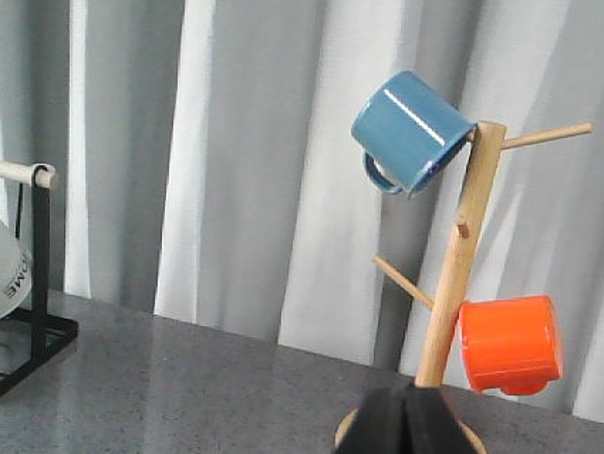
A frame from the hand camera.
[INFO] breadth of the cup at [410, 130]: 6.9 cm
[INFO] the cup at [410, 130] depth estimate: 48.0 cm
